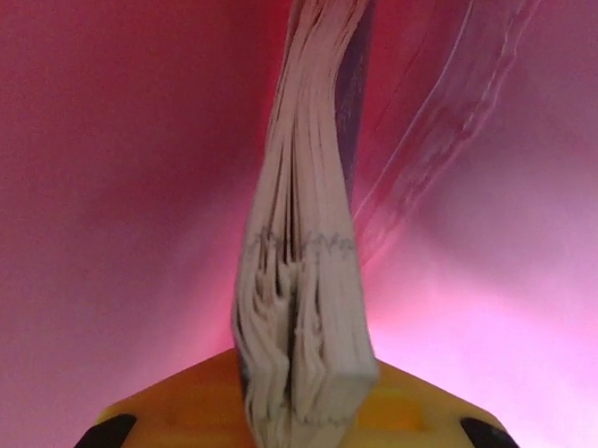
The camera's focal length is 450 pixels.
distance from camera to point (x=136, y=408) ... 6.6 centimeters.
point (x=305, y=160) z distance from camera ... 6.5 centimeters.
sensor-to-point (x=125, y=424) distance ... 6.2 centimeters.
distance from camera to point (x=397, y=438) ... 6.0 centimeters.
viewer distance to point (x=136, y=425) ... 6.2 centimeters.
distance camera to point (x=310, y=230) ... 6.1 centimeters.
